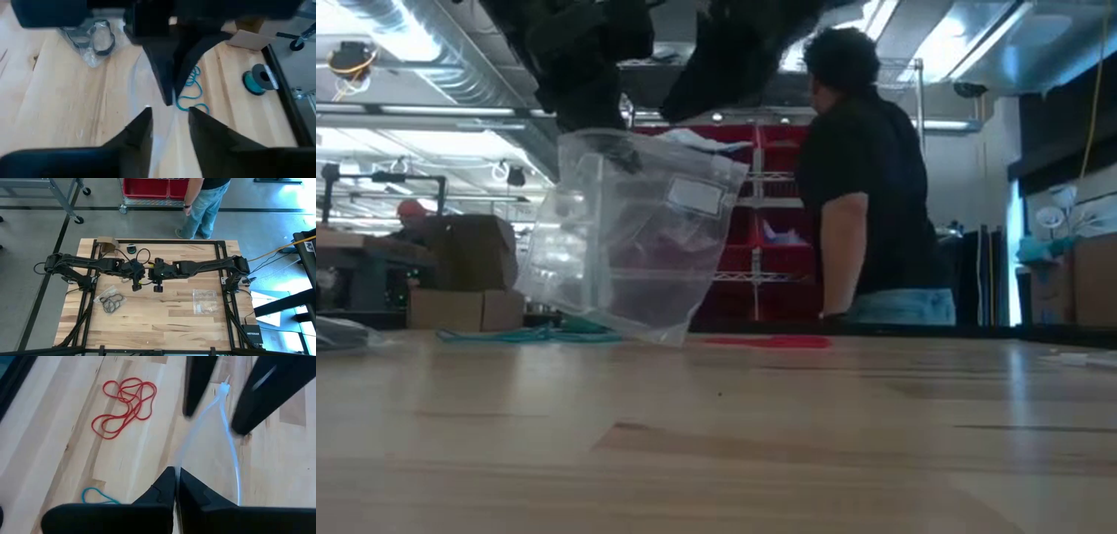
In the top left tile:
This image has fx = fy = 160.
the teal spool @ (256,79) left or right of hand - Right.
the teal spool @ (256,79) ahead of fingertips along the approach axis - 25 cm.
